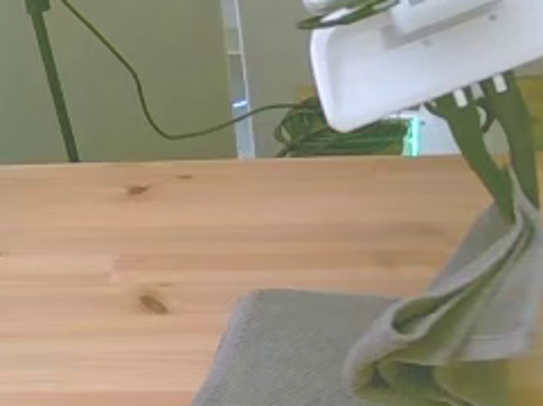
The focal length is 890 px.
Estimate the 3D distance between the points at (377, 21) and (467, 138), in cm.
9.6
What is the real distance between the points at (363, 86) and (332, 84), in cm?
2.0
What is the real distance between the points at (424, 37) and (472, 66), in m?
0.036
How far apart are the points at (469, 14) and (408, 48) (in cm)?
4.4
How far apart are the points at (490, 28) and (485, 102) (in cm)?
4.7
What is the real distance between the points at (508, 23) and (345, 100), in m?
0.114
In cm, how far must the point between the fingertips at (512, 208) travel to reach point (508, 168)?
3.0
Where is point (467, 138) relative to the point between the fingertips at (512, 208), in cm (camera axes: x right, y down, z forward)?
-3.3, -4.6, -1.6
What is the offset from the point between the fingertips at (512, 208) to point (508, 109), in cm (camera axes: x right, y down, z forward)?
-0.7, -6.4, -1.8
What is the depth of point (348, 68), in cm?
57.5
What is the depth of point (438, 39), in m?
0.572
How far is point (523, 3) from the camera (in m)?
0.569
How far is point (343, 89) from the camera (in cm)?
57.6
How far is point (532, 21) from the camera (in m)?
0.570
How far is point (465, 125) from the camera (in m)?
0.585
